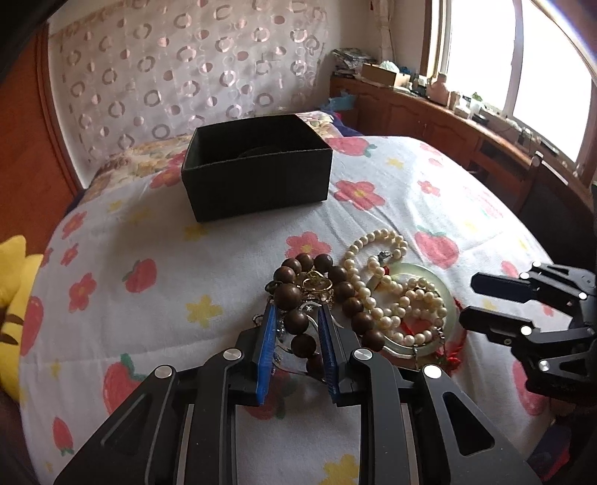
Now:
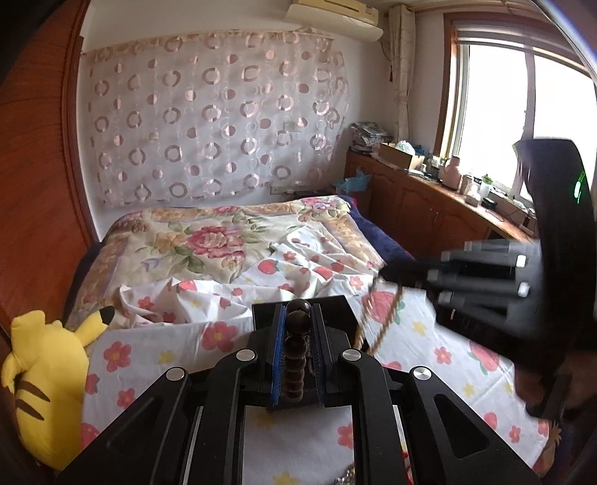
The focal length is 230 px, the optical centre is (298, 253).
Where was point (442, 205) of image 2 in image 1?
[430, 117]
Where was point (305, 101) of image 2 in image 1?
[282, 31]
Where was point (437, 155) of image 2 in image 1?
[424, 75]
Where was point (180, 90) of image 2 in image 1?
[152, 39]
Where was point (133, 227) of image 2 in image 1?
[116, 164]
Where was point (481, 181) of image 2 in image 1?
[471, 99]
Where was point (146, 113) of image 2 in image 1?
[121, 67]
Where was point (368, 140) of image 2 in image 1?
[351, 63]
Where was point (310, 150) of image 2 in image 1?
[292, 76]
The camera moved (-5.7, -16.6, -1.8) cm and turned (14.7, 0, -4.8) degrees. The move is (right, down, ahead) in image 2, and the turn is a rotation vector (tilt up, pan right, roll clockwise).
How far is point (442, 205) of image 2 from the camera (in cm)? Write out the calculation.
In image 1: (430, 117)
Lens distortion: too large to triangulate
Estimated depth ≈ 124.3 cm
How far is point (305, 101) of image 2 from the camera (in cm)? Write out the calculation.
In image 1: (282, 31)
Lens distortion: too large to triangulate
Estimated depth ≈ 165.7 cm
